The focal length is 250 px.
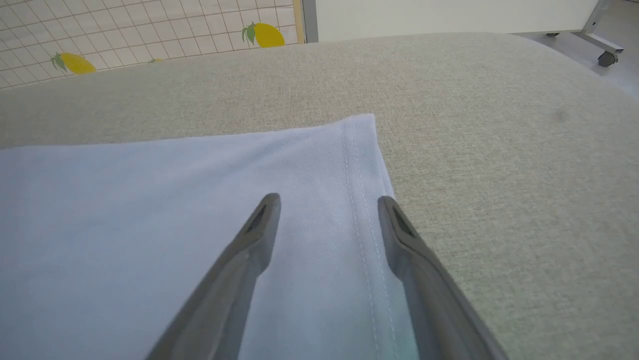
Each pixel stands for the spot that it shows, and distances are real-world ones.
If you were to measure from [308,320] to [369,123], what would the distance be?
0.115 meters

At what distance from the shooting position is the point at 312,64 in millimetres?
240

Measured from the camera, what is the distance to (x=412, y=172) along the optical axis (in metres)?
0.136

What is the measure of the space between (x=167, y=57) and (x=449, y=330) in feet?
3.061

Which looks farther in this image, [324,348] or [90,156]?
[90,156]

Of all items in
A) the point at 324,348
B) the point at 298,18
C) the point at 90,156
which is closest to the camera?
the point at 324,348

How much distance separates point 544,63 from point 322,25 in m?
0.799

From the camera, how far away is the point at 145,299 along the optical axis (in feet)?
0.332

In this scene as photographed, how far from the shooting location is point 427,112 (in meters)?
0.174

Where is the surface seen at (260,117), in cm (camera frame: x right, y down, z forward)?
(-4.2, -4.5, 17.8)

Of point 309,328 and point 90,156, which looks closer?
point 309,328

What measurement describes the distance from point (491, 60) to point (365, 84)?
0.458 ft

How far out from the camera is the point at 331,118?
0.566ft

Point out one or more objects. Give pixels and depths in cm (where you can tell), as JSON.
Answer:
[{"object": "white panel", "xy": [449, 12]}, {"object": "hem", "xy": [359, 210], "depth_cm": 11.9}, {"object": "lemon-patterned tiled floor", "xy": [125, 35], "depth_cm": 67.8}, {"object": "caster wheel", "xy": [606, 59]}]

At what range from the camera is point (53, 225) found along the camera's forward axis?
0.125 metres

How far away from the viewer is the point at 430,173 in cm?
13.6

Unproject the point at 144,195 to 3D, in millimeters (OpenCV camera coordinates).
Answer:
(-97, 9, 135)

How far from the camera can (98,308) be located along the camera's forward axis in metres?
0.098
